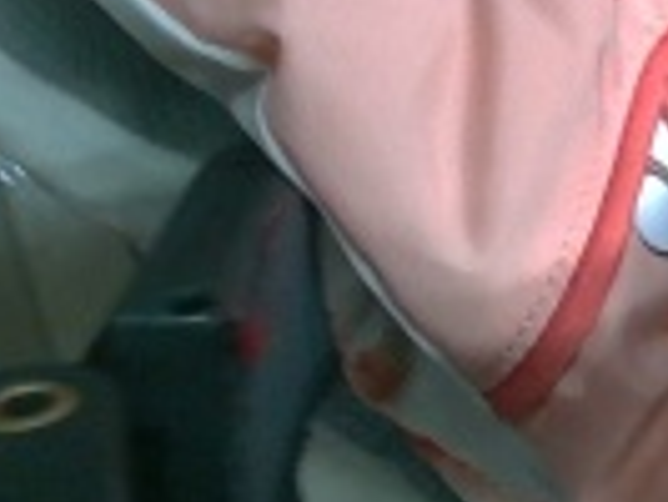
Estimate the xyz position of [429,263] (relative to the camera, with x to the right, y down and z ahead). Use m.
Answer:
(0.008, 0.001, 0.091)

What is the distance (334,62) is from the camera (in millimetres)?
90

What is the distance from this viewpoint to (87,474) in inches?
2.59

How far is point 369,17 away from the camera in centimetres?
9.1

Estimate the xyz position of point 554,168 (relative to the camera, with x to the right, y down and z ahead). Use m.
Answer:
(0.020, -0.007, 0.096)

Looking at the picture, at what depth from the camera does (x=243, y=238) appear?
0.296 ft

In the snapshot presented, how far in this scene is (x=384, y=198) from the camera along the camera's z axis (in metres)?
0.091

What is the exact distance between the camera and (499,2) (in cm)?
9.1

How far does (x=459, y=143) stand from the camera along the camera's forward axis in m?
0.092

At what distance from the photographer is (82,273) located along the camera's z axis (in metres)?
0.178

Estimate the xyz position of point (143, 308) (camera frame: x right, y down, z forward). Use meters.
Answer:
(-0.013, 0.004, 0.080)

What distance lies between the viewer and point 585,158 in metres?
0.098
